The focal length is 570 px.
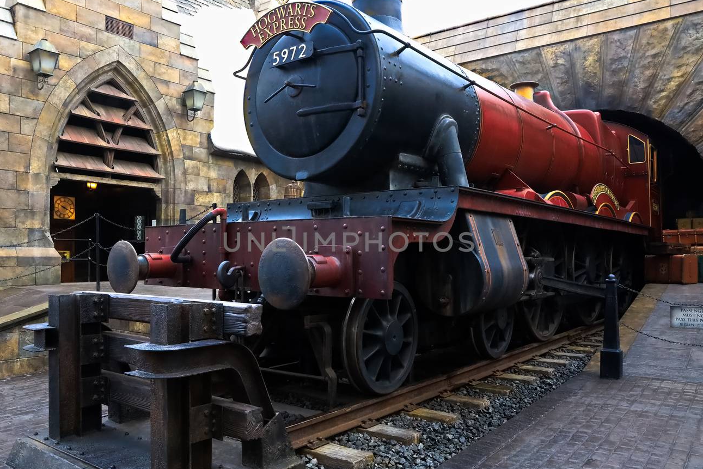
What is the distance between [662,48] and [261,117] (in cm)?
895

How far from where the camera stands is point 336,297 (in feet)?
12.4

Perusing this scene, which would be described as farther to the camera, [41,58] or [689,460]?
[41,58]

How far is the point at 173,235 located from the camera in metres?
4.57

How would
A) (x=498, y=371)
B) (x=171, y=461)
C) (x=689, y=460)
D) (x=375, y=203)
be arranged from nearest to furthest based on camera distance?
(x=171, y=461), (x=689, y=460), (x=375, y=203), (x=498, y=371)

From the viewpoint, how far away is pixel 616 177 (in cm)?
821

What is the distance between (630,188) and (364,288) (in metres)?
6.59

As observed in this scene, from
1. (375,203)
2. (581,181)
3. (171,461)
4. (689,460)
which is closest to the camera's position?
(171,461)

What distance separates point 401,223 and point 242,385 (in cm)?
133

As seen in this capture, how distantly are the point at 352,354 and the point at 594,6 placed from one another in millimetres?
10139

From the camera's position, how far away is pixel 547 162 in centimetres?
610

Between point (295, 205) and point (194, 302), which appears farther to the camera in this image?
point (295, 205)

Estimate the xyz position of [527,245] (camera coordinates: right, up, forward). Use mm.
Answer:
(1753, -115, 5662)

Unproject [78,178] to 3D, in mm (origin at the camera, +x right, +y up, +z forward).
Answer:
(-4399, 892, 9089)

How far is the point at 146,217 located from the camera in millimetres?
11875

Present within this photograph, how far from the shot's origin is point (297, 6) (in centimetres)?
417

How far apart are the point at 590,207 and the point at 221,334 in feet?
18.0

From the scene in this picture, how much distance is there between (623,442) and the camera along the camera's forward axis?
3.49 metres

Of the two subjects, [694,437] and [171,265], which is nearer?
[694,437]

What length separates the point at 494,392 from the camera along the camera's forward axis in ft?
14.8

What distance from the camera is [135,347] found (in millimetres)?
2465

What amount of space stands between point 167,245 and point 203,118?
6.79m

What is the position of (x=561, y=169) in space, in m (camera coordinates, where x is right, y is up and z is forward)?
(2.38, 0.74, 6.44)
